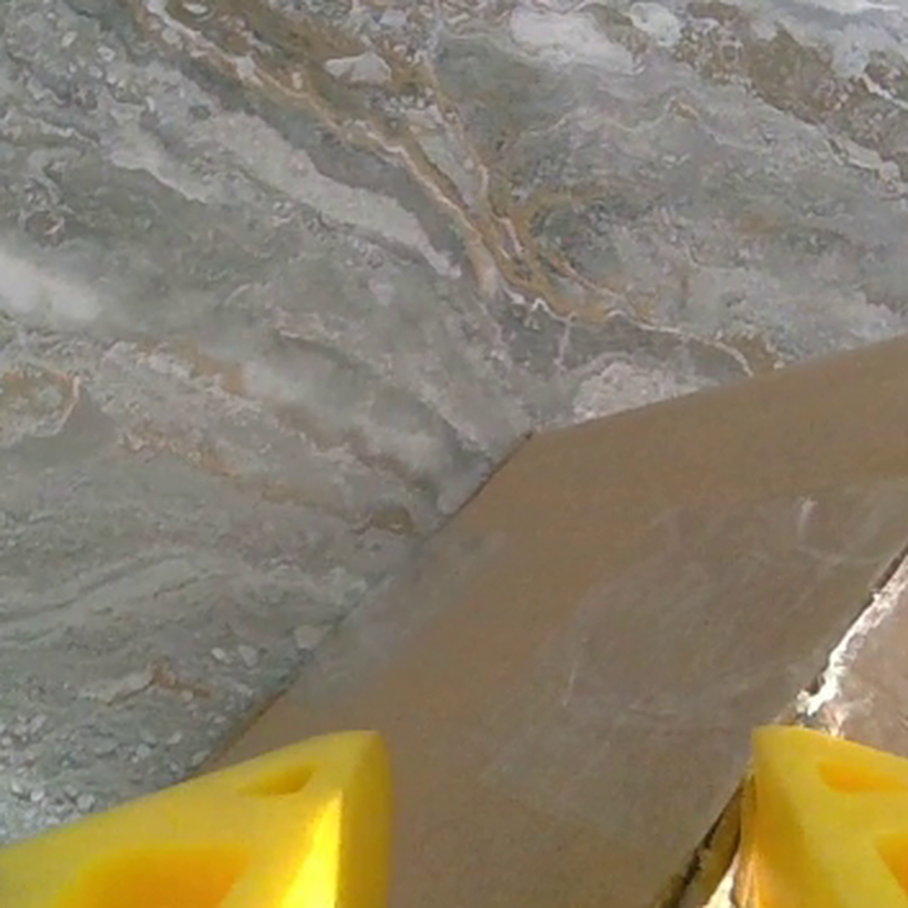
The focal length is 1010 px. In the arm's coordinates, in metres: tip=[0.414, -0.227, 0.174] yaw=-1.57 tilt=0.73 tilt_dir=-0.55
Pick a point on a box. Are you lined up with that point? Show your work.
Box: at (662, 634)
Where the gripper would land if lowered vertically: (269, 653)
Gap right in the image ≈ 0.021 m
Gap up in the image ≈ 0.012 m
Image right, in the arm's axes = (cos(yaw), sin(yaw)) = (cos(-1.57), sin(-1.57)) = (0.001, -1.000)
Image up, in the arm's axes = (-sin(yaw), cos(yaw)) = (1.000, 0.001)
Move = gap right × image right + gap up × image up = 0.021 × (0.001, -1.000) + 0.012 × (1.000, 0.001) = (0.012, -0.021) m
Target = tip + move = (0.414, -0.227) + (0.012, -0.021) = (0.426, -0.248) m
Distance to move = √(0.012² + (-0.021)²) = 0.024 m
Lined up (within 0.02 m)? 0.024 ≥ 0.02, so no
